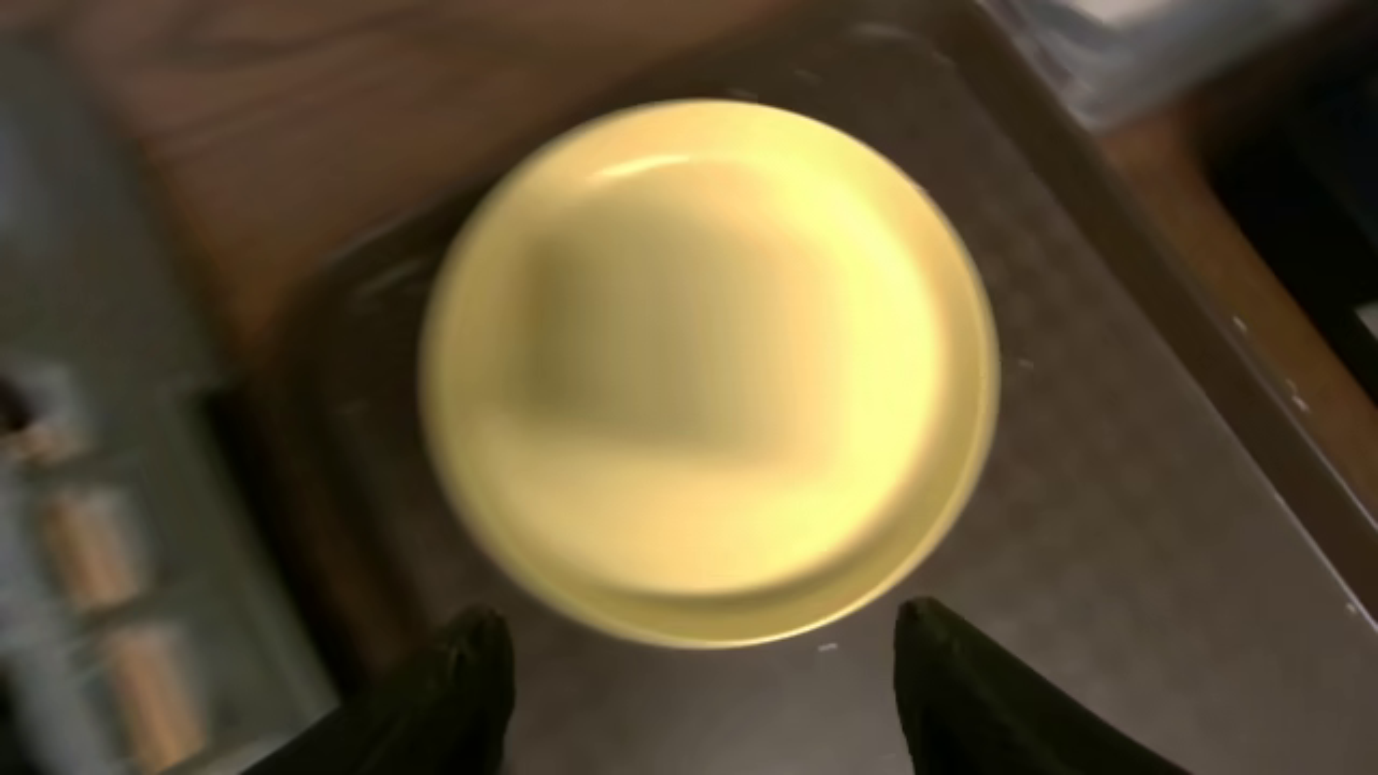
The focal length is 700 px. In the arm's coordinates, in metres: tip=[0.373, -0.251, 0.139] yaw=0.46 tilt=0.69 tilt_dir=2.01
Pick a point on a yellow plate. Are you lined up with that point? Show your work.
Yellow plate: at (711, 367)
Where the gripper would land if lowered straight down: (684, 589)
Gap right in the image ~ 0.009 m
Gap up in the image ~ 0.076 m
Image right, in the arm's axes = (cos(yaw), sin(yaw)) = (cos(0.46), sin(0.46)) = (0.896, 0.444)
Image up, in the arm's axes = (-sin(yaw), cos(yaw)) = (-0.444, 0.896)
Move = gap right * image right + gap up * image up = 0.009 * (0.896, 0.444) + 0.076 * (-0.444, 0.896) = (-0.026, 0.072) m
Target = tip + move = (0.373, -0.251) + (-0.026, 0.072) = (0.347, -0.179) m
Length of the move = sqrt((-0.026)**2 + 0.072**2) = 0.077 m
Lined up (within 0.02 m)? 0.077 >= 0.02, so no
